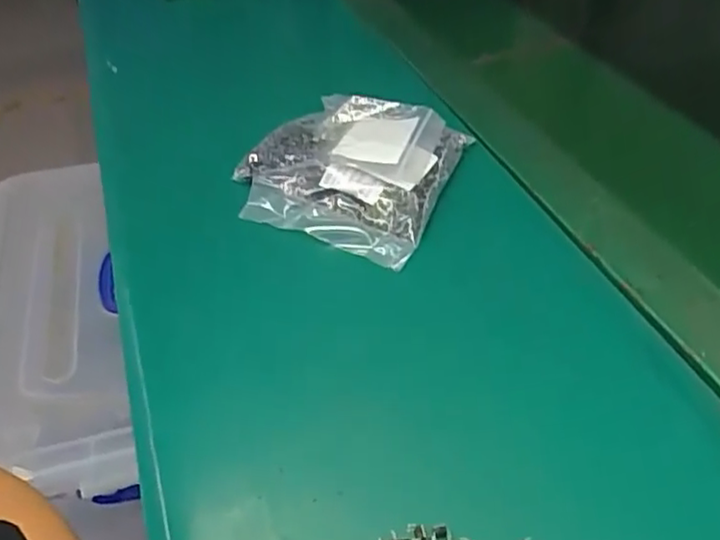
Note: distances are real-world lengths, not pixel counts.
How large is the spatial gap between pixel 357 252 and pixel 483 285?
0.089 metres

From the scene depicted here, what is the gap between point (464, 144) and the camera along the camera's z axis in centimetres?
52.4

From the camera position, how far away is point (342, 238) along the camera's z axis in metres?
0.443

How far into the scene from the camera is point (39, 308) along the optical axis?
0.880 meters

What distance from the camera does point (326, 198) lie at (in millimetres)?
452

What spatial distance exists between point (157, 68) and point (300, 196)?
0.468m

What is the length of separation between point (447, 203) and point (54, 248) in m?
0.708

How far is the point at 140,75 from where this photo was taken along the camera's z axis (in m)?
0.814

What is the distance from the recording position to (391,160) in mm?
451

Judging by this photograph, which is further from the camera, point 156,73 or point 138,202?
point 156,73

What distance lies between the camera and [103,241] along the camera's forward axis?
0.934 meters

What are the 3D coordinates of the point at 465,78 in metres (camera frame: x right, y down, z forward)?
(0.122, -0.221, 0.739)

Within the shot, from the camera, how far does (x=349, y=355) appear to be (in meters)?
0.511

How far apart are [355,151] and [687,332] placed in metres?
0.247

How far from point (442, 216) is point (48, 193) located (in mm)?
760

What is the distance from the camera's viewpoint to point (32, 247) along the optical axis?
3.181ft

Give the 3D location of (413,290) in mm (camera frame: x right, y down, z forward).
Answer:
(37, 14, 445)

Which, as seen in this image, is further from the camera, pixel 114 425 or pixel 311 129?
pixel 114 425

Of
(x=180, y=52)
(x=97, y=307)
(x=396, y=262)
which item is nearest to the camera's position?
(x=396, y=262)

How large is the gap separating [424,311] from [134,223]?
0.393 meters

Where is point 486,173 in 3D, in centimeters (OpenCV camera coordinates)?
(9.0, -6.9, 45.6)

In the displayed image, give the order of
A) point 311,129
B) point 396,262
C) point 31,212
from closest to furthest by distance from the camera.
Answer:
1. point 396,262
2. point 311,129
3. point 31,212

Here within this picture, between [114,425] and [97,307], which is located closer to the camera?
[114,425]
